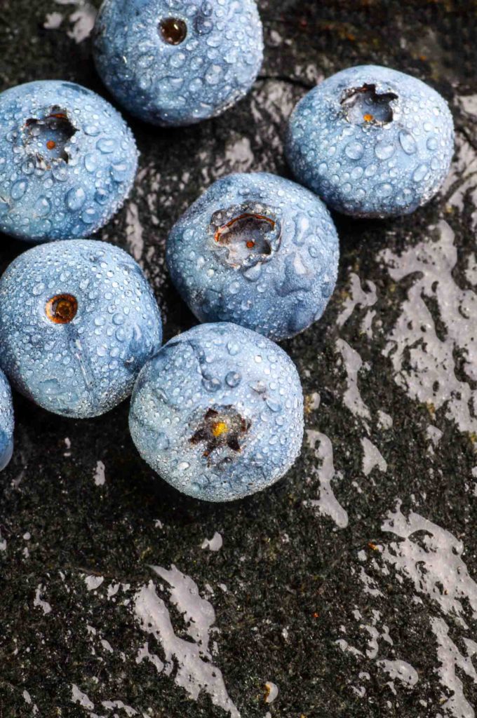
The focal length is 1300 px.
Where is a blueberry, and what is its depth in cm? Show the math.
Position in the image: (218, 413)
Opposite edges: (210, 500), (229, 324)
Size in the image = √((229 - 210)² + (500 - 324)²) = 177 px
Real size ≈ 1.5 cm
Distance from the camera = focal length × real size / size in the image = 1300 × 1.5 / 177 = 11.0 cm
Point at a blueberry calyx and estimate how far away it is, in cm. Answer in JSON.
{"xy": [245, 235], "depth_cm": 11.7}
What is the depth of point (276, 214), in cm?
11.6
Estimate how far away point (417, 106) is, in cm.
11.9
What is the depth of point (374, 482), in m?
0.125
